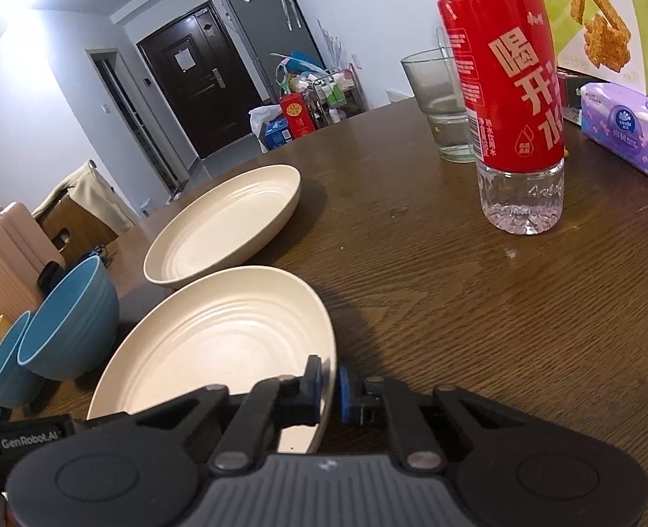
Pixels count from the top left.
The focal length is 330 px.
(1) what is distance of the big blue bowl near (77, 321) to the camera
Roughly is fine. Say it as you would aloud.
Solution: two hundred twenty-five millimetres
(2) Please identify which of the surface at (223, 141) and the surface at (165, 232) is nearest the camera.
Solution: the surface at (165, 232)
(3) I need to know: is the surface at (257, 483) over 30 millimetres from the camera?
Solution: yes
